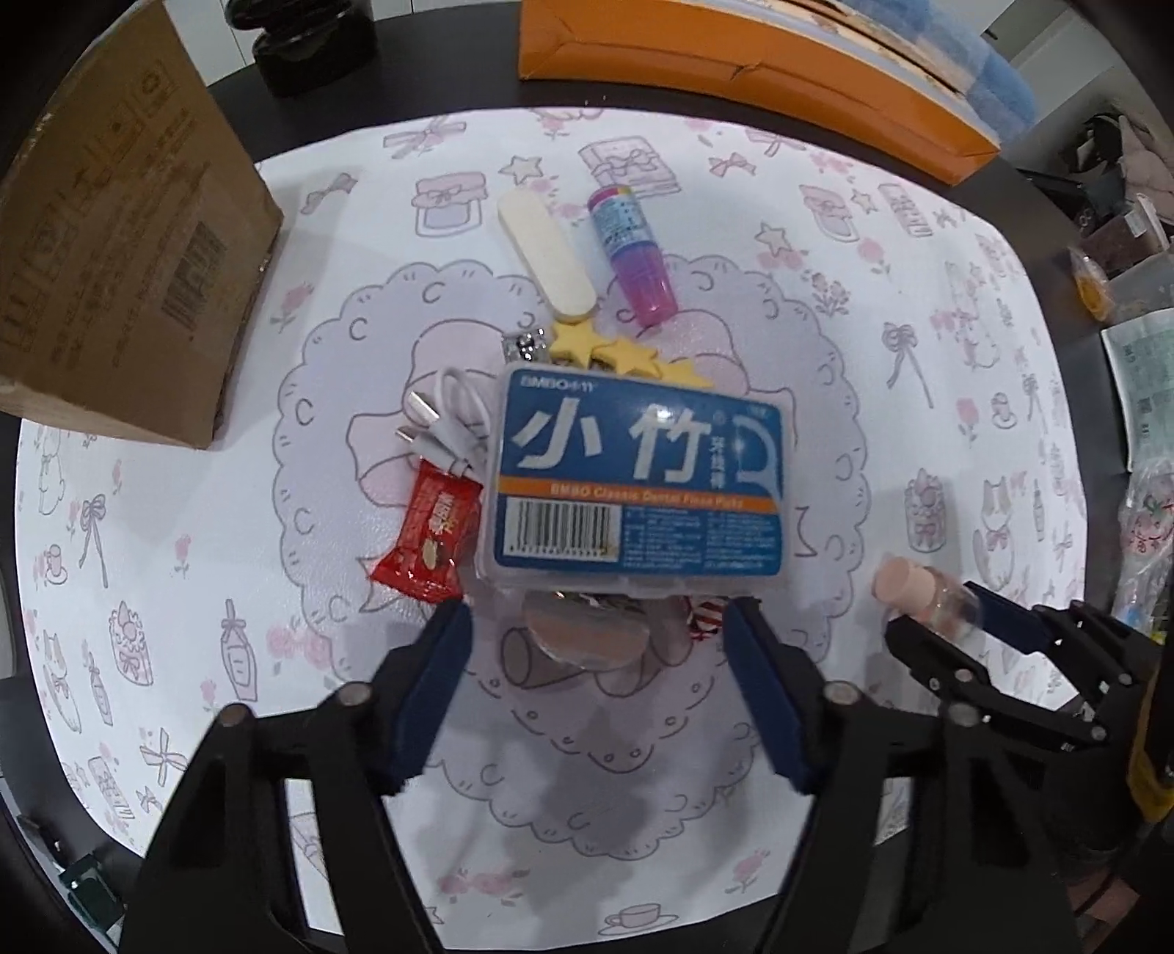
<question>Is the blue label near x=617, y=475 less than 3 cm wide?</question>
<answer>no</answer>
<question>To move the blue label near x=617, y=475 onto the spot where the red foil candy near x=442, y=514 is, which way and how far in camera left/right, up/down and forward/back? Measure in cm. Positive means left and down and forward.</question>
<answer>[5.0, 1.1, 2.2]</answer>
